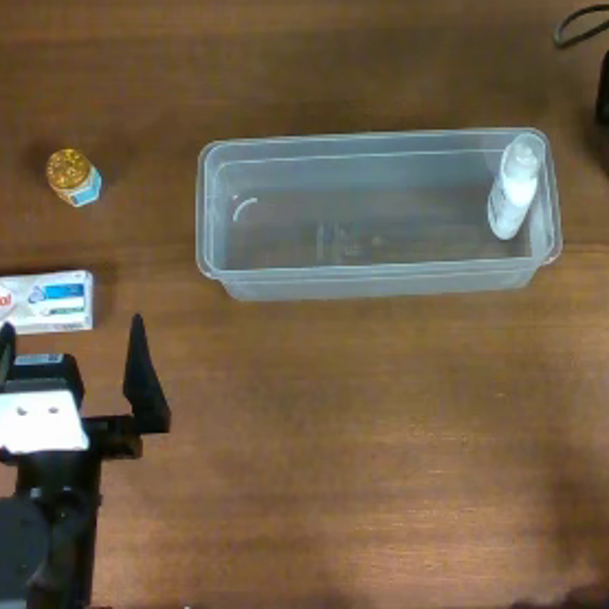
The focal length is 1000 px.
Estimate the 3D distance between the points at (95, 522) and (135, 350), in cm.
12.2
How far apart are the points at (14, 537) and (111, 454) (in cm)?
14.0
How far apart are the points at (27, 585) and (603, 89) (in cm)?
58.1
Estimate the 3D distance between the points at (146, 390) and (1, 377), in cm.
13.4
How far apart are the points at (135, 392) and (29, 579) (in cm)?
15.2
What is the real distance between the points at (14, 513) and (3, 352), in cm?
17.6
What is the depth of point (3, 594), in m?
0.584
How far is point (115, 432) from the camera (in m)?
0.696
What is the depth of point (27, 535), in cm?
60.0
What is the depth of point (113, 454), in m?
0.737
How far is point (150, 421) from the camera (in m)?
0.740
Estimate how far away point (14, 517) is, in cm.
60.5
